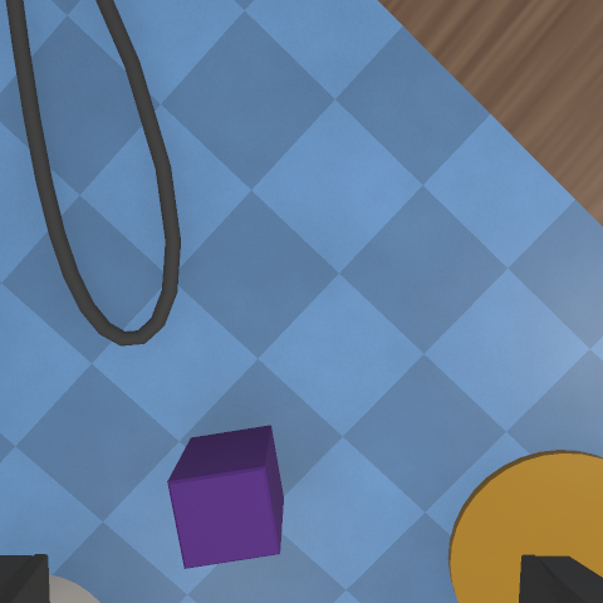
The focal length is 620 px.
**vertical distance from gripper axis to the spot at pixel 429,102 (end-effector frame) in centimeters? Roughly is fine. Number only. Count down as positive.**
-10

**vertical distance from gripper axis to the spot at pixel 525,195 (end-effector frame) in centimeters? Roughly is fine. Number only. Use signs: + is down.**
-7

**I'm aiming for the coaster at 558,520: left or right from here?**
right

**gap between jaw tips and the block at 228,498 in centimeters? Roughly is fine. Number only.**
10

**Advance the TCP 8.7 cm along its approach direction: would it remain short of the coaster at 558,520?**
yes

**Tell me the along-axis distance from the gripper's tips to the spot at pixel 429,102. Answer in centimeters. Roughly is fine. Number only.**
14

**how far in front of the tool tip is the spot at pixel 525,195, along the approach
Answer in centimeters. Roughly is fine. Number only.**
14

